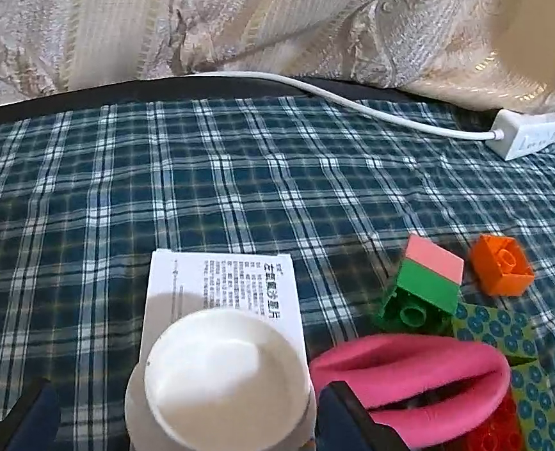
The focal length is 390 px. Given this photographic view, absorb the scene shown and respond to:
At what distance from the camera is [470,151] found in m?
0.34

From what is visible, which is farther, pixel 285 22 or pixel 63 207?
pixel 285 22

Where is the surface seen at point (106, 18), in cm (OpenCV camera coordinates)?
(-13.1, -18.1, 27.7)

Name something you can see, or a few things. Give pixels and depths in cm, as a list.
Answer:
- white cup [225,397]: 10.7 cm

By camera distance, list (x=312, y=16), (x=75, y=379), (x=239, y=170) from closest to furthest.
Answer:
(x=75, y=379)
(x=239, y=170)
(x=312, y=16)

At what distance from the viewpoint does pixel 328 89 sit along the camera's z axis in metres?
0.36

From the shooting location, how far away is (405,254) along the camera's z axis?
0.18 meters

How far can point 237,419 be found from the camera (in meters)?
0.10

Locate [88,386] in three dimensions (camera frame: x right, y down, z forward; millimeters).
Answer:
(-74, 64, 135)

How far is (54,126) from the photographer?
27.2 cm

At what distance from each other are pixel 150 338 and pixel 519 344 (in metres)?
0.18

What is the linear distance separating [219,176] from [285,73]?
17.7 cm

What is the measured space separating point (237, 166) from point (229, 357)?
160mm

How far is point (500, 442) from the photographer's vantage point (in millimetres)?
128

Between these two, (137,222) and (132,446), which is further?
(137,222)

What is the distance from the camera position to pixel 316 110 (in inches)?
13.35

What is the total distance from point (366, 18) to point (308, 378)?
0.30 meters

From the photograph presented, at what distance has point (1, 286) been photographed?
16.0 cm
